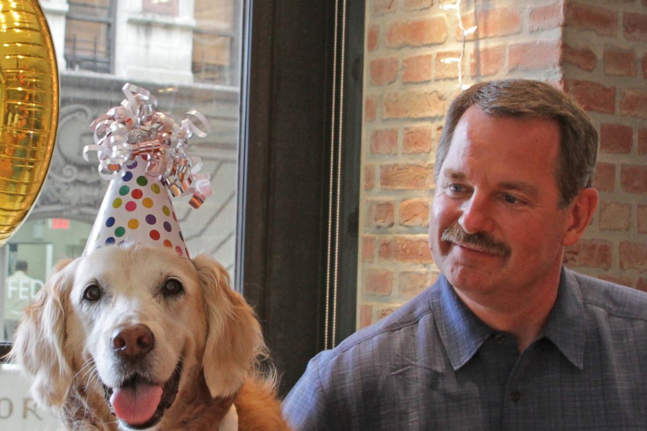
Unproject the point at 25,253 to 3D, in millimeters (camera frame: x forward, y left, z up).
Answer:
(3203, 647, -82)

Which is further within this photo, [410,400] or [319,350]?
[319,350]

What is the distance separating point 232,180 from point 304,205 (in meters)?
0.19

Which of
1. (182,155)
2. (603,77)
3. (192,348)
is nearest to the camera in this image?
(182,155)

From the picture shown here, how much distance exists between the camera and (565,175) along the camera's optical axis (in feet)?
7.82

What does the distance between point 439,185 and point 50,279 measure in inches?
25.0

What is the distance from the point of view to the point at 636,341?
228cm

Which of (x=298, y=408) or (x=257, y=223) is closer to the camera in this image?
(x=298, y=408)

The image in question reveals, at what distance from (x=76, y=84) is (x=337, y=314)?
2.69 feet

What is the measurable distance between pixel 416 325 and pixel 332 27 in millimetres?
1427

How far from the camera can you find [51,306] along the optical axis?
2.17m

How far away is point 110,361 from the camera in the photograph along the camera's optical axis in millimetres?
2027

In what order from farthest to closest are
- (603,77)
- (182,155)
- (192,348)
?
1. (603,77)
2. (192,348)
3. (182,155)

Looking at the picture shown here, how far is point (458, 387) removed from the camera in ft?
7.31

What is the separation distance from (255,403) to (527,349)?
0.44 meters

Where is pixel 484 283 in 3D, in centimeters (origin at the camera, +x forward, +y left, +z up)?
(226, -24, -10)

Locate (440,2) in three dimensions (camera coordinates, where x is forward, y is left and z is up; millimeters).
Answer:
(3376, -265, 482)

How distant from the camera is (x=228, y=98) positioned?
3488 mm

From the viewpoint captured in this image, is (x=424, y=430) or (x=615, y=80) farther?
(x=615, y=80)

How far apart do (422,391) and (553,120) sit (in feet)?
1.59

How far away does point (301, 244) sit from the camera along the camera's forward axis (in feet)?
11.6

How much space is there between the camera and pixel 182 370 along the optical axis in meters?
2.06

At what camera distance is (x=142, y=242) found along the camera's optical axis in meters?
1.93
